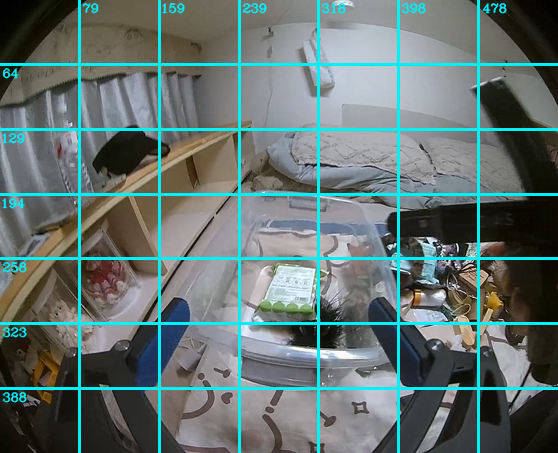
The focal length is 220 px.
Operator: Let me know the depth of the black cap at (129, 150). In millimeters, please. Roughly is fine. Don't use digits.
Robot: Four hundred six millimetres
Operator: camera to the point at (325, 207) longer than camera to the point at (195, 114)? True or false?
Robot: False
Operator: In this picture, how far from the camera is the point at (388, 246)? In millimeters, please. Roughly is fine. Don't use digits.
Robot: Five hundred one millimetres
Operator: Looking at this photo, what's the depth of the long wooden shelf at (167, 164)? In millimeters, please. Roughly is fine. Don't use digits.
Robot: Five hundred twenty-one millimetres
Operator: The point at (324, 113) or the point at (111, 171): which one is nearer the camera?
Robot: The point at (111, 171)
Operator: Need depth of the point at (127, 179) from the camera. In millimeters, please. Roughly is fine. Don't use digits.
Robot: Three hundred eighty-four millimetres
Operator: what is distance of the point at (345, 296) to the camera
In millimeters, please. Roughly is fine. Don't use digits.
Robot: Four hundred seventy-eight millimetres
